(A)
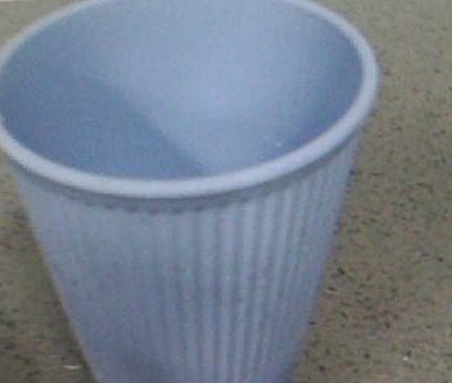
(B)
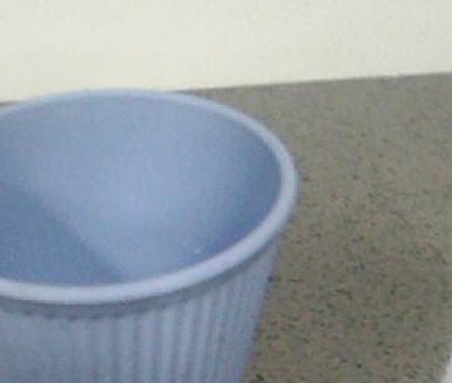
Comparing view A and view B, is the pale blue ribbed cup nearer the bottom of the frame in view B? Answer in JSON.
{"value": "yes"}
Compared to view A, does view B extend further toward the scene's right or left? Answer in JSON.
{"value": "right"}
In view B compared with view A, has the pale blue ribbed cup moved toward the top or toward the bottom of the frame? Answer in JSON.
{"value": "toward the bottom"}
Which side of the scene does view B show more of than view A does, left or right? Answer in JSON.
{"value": "right"}
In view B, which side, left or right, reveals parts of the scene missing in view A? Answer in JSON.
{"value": "right"}
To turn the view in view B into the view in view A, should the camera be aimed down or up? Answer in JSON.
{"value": "down"}
